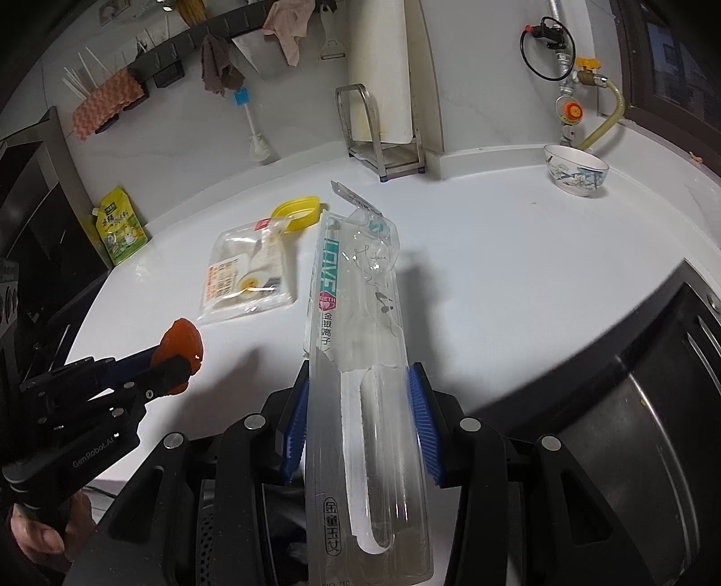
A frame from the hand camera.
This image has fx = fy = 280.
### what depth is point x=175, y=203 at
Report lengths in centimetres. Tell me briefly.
The depth is 52.0 centimeters.

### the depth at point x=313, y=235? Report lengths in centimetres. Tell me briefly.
It's about 33.5 centimeters away.

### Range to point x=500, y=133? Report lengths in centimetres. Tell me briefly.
Around 36.2 centimeters.

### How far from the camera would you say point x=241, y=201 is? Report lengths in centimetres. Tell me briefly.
I'd estimate 50.8 centimeters.

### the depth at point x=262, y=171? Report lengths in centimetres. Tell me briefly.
Depth: 54.1 centimeters.

